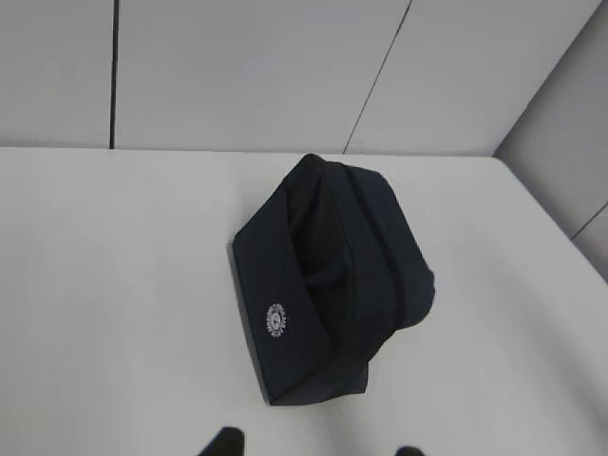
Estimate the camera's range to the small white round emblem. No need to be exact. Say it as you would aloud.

Forty-three centimetres.

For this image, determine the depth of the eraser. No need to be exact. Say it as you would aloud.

Not visible.

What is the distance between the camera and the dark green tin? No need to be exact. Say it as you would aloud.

Dark green tin not visible.

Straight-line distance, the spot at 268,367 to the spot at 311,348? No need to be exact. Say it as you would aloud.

Six centimetres.

